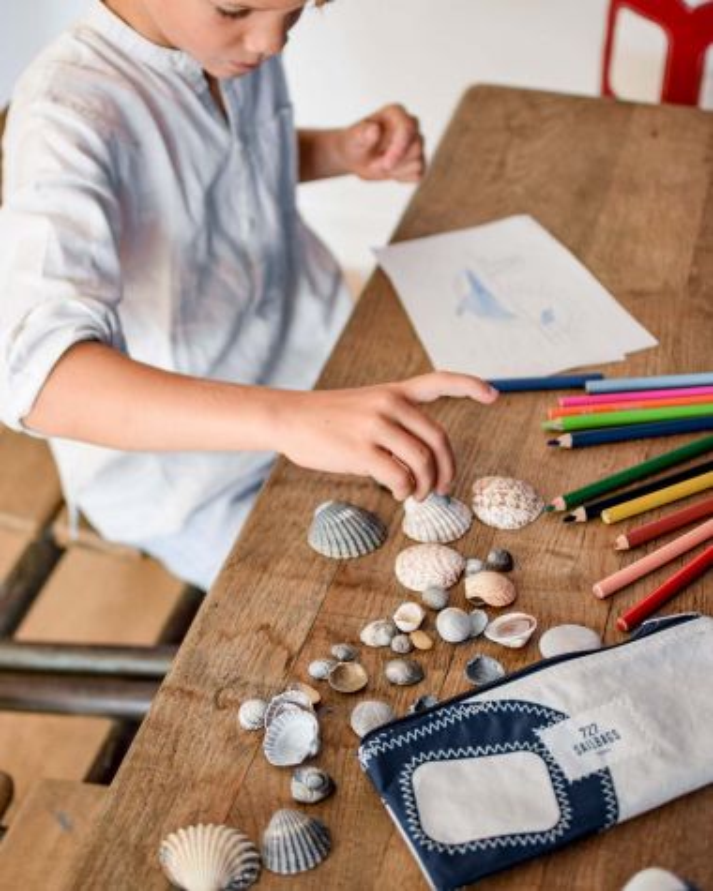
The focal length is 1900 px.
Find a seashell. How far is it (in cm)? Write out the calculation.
Pixel: (346, 531)
Opposite edges: (310, 528), (385, 535)
Apparent span = sqrt((385 - 310)**2 + (535 - 528)**2) = 75 px
Actual span ~ 4.9 cm
Depth = focal length * actual span / apparent span = 1900 * 4.9 / 75 = 124.1 cm
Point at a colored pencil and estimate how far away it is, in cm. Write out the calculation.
Pixel: (543, 383)
Opposite edges: (490, 385), (603, 376)
Apparent span = sqrt((603 - 490)**2 + (385 - 376)**2) = 113 px
Actual span ~ 8.0 cm
Depth = focal length * actual span / apparent span = 1900 * 8.0 / 113 = 134.5 cm
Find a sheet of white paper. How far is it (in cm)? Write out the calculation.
Pixel: (507, 302)
Opposite edges: (379, 261), (653, 344)
Apparent span = sqrt((653 - 379)**2 + (344 - 261)**2) = 286 px
Actual span ~ 21.9 cm
Depth = focal length * actual span / apparent span = 1900 * 21.9 / 286 = 145.5 cm
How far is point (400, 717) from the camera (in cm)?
111.7
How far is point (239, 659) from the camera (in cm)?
116.8
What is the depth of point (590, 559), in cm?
121.6
